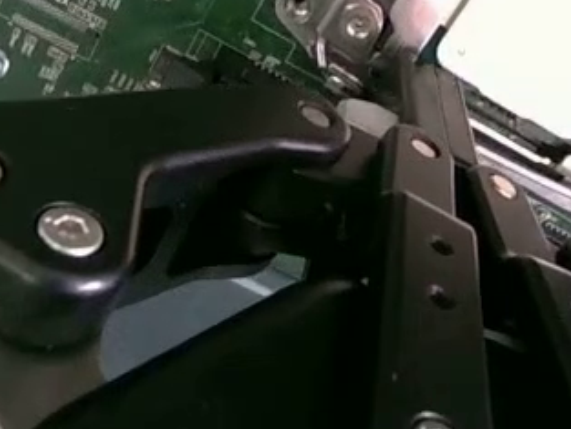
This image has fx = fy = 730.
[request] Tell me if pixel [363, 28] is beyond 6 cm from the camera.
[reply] yes
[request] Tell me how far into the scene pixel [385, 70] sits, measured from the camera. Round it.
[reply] 15 cm
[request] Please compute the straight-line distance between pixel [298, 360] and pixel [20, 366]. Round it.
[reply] 3 cm
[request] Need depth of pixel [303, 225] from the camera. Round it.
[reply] 11 cm
